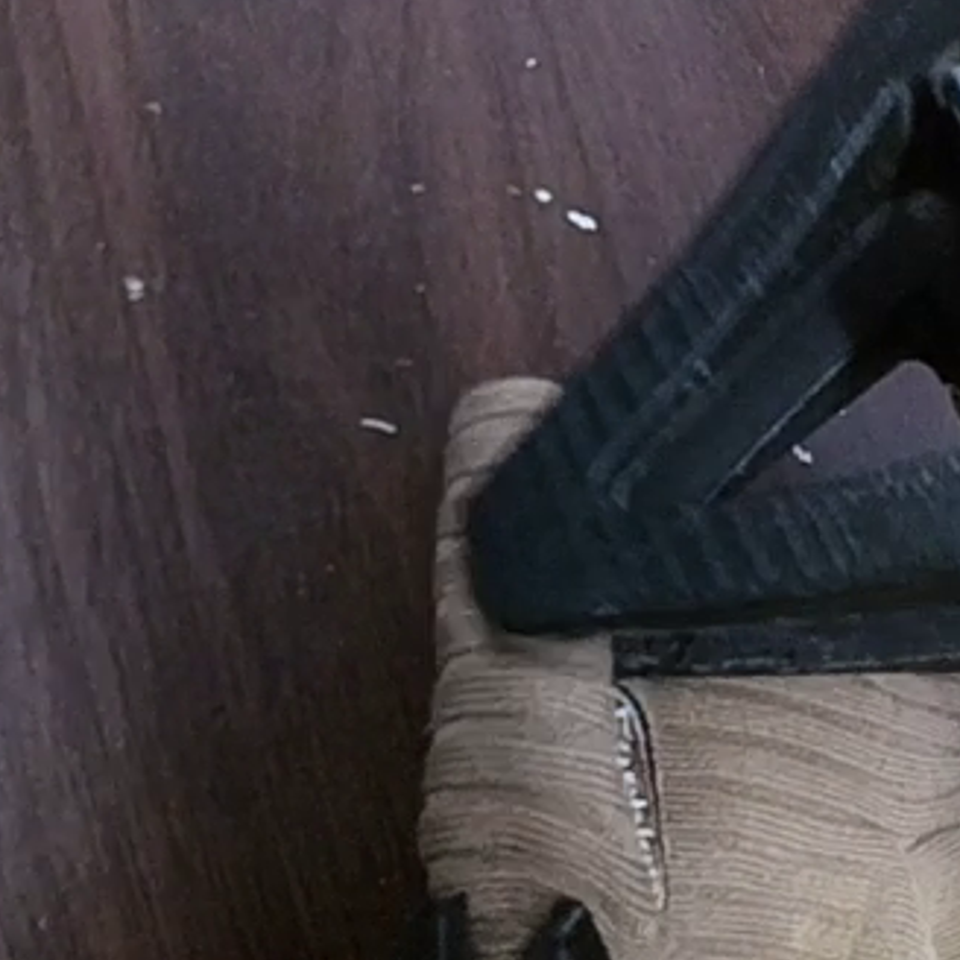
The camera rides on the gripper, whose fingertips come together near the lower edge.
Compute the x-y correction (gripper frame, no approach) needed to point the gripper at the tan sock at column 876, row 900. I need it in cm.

Right: 5.3 cm, down: 2.5 cm.

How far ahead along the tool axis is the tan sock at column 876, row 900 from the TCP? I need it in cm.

Roughly 2.1 cm.

